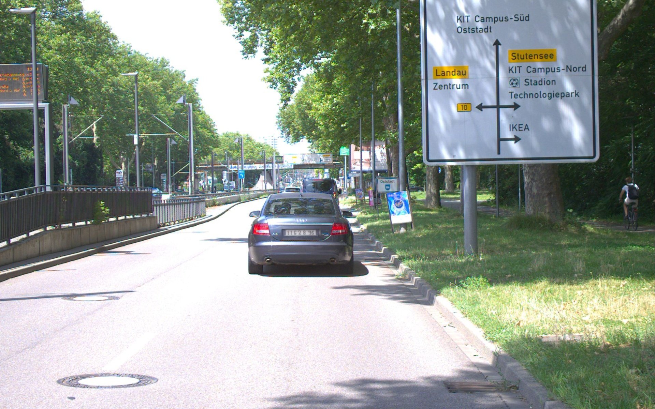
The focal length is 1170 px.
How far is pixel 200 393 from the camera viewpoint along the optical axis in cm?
875

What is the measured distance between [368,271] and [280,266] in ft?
8.99

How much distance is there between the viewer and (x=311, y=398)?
335 inches

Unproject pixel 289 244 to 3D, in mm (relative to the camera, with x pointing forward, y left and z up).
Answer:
(19004, 582, -719)

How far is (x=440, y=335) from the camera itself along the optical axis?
12232mm

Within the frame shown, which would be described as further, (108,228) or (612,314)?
(108,228)

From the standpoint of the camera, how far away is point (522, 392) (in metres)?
8.83

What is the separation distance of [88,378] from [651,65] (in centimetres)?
4021

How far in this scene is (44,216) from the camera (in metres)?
23.2

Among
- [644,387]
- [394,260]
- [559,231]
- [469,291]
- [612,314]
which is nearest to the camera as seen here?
[644,387]

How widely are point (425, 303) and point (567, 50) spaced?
792 centimetres

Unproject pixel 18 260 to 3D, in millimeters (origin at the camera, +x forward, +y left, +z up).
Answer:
(20697, 5428, -1054)

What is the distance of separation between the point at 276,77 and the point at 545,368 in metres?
65.1

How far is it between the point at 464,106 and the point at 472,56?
0.94 metres

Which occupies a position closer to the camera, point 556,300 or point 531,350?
point 531,350

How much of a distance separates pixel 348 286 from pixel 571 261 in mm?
3579

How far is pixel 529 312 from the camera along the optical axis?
41.3 ft

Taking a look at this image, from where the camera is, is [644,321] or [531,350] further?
[644,321]

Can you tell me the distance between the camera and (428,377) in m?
9.63

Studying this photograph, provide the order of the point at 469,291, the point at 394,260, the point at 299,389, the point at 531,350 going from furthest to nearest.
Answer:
the point at 394,260
the point at 469,291
the point at 531,350
the point at 299,389

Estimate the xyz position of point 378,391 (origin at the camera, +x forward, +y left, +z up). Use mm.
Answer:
(8887, -403, -1441)

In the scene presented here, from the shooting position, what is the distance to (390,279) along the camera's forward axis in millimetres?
19512

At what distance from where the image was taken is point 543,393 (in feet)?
27.2
